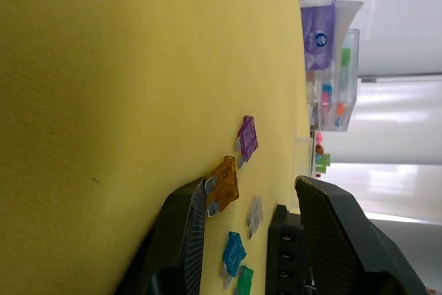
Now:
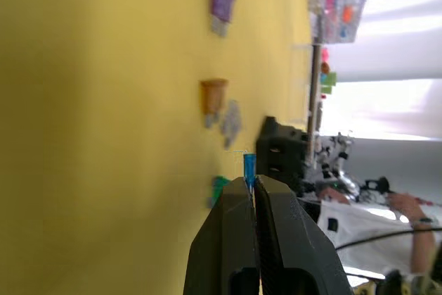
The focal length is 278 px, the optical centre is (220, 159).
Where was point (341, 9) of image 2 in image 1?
[335, 105]
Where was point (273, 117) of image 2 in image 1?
[284, 206]
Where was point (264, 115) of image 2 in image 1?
[276, 203]
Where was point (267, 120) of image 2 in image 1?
[278, 208]
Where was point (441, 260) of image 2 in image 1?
out of view
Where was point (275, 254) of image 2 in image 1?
on the gripper
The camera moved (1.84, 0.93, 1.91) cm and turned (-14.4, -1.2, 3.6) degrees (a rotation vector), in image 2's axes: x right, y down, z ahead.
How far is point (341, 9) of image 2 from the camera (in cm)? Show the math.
In image 1: (335, 105)
Lens distortion: small
Without the rotation = (335, 105) rotated by (14.4, 1.2, -3.6) degrees = (346, 18)
Shift in y = 18 − 9 = 9 px, too small to triangulate
Depth ≈ 54.6 cm
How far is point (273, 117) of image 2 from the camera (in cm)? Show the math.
In image 1: (284, 206)
Lens distortion: small
Without the rotation = (284, 206) rotated by (14.4, 1.2, -3.6) degrees = (290, 131)
Shift in x = 290 − 273 = 17 px
Pixels from centre = 290 − 220 = 70 px
Depth = (focal length × move right − pixels from centre × move ahead) / shift = (278 × 1.84 − 70 × 1.91) / 17 = (511.52 − 133.7) / 17 = 377.82 / 17 = 22.2 cm
